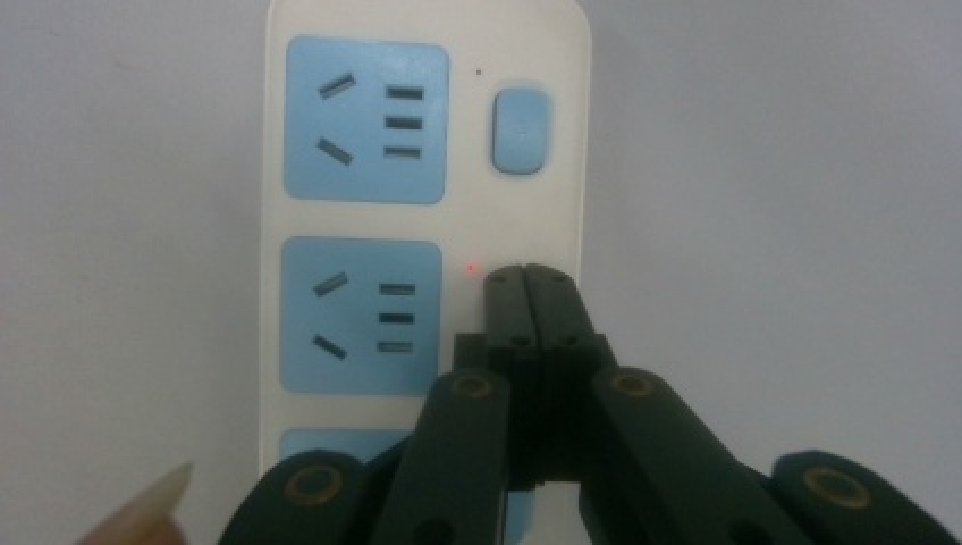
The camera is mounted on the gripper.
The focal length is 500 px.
From the camera's view, does putting your hand on the left side of the top socket and pushing move the top socket toward the top switch?
yes
To narrow the gap between the top socket and the top switch by nudging only the top switch, which side of the top switch do you touch, right or left, in the camera's view?
right
